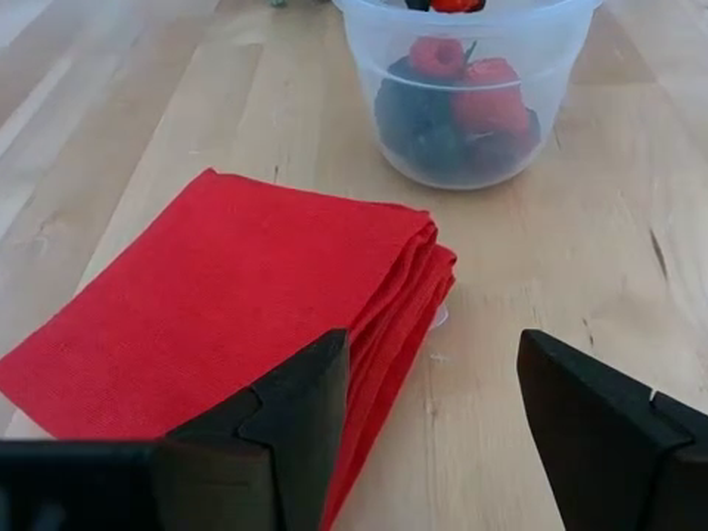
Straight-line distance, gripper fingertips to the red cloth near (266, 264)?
Approx. 7.1 centimeters
